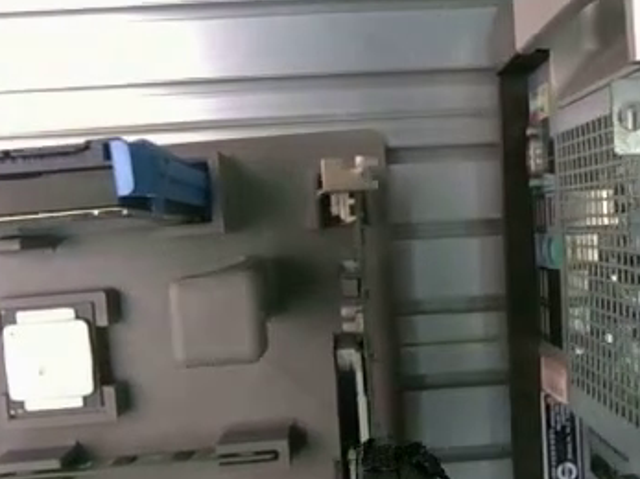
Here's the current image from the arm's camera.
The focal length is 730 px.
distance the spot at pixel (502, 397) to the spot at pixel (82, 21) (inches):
12
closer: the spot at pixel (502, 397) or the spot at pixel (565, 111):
spot at pixel (565, 111)
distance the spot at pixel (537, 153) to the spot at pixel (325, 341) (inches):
6
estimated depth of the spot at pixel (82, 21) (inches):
15
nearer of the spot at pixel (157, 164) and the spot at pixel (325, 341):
spot at pixel (157, 164)
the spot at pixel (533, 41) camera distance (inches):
12
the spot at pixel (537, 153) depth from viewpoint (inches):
14
